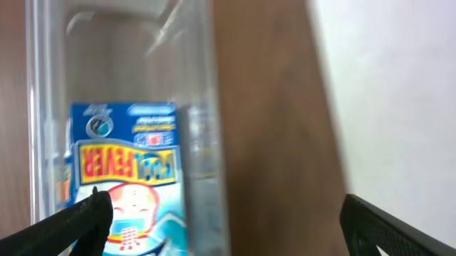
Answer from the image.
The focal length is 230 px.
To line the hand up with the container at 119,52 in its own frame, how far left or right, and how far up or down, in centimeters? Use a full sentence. Aligning the claw with the container at 119,52 in the end effector's frame takes 12.3 cm left and 4.0 cm up.
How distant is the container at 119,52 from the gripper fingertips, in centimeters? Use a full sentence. The gap from the gripper tips to the container at 119,52 is around 24.0 cm.
